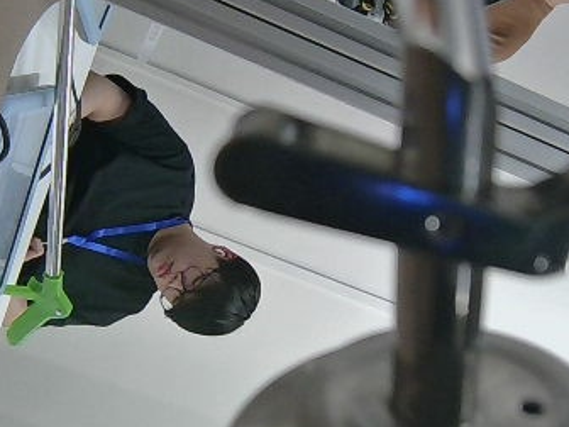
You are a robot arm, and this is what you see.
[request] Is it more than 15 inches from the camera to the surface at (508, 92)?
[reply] Yes
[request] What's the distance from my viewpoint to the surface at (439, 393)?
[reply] 5.6 inches
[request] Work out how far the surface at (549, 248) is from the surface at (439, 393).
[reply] 1.3 inches
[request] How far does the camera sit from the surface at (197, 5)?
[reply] 21.6 inches
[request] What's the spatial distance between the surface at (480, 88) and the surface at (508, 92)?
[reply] 17.8 inches
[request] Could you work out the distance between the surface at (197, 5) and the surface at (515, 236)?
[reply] 17.7 inches
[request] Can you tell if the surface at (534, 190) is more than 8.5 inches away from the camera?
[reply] No
